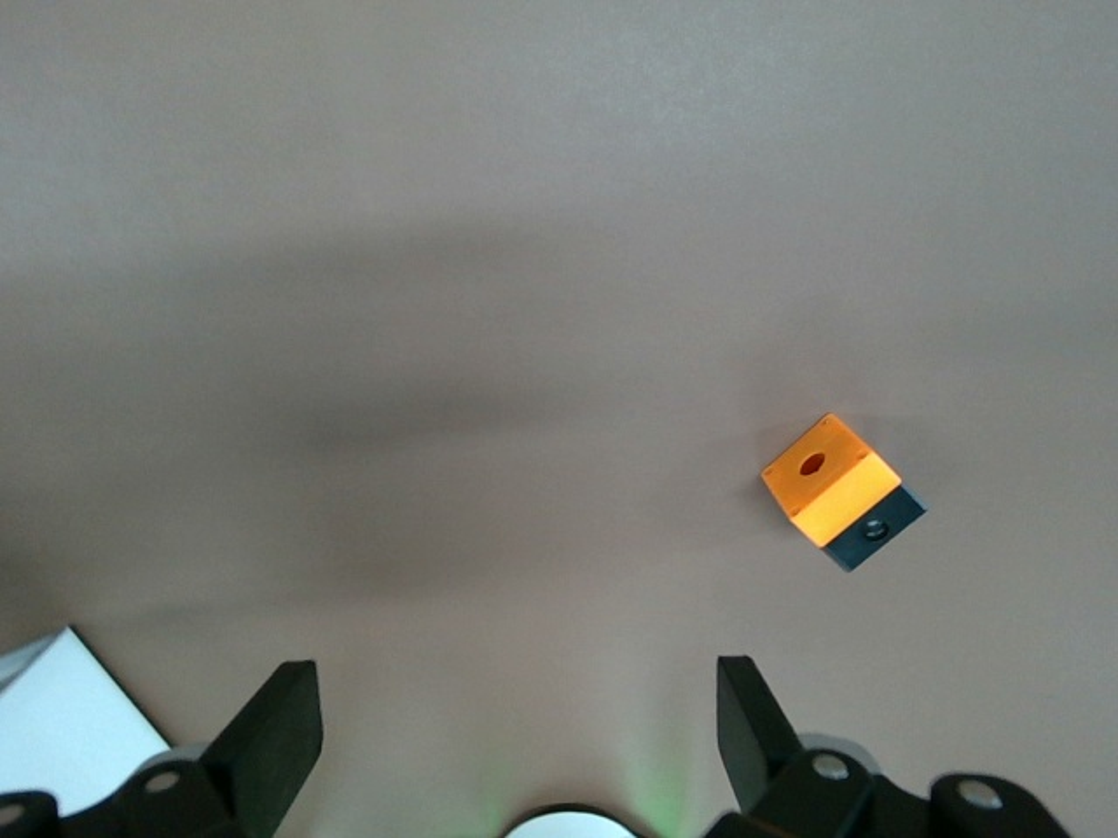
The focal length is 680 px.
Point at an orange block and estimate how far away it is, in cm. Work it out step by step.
Location: (828, 479)
Edge pixels: (789, 515), (867, 445)
Size in pixels = √((867 - 789)² + (515 - 445)²) = 105 px
Actual size ≈ 7.0 cm
Distance from the camera = focal length · actual size / size in pixels = 680 · 7.0 / 105 = 45.3 cm
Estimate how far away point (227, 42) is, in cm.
41.1
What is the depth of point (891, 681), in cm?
60.3
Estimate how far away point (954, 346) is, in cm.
48.9
